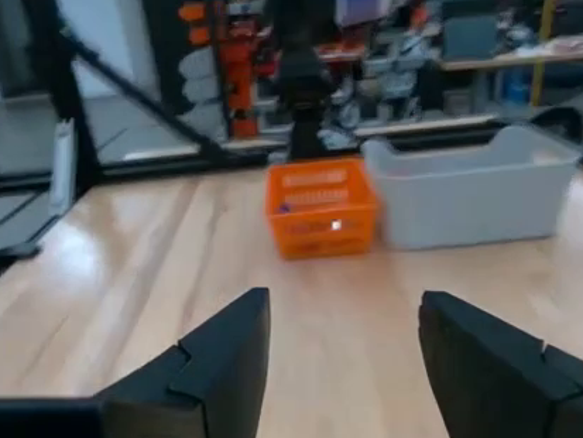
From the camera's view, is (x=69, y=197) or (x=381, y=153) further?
(x=69, y=197)

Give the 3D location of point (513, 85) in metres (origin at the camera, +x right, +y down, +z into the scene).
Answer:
(1.685, -1.012, 3.422)

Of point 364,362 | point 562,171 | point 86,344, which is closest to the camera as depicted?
point 364,362

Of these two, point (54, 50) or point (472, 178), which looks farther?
point (54, 50)

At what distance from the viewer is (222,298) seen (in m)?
0.409

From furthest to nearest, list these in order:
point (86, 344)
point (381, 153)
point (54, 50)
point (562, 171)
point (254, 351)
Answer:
point (54, 50) > point (381, 153) > point (562, 171) > point (86, 344) > point (254, 351)

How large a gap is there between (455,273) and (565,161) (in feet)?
0.468

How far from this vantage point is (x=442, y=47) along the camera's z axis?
2.061m

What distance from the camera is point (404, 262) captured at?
1.412ft

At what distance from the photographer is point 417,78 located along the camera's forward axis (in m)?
2.178

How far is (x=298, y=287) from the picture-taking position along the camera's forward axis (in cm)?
41.3

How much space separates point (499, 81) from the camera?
3.586m

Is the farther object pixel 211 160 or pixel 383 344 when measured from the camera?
pixel 211 160

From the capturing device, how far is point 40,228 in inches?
23.75

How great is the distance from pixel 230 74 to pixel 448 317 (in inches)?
97.02

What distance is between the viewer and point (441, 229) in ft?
1.430

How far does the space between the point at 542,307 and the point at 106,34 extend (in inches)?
188.67

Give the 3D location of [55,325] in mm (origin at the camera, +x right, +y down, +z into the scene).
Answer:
(-206, 93, 398)

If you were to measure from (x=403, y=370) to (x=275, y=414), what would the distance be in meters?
0.087

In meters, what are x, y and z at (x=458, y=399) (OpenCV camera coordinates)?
(0.031, 0.033, 0.083)

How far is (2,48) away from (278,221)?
5.352 metres

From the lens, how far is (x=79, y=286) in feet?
1.489

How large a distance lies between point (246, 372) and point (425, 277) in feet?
1.155
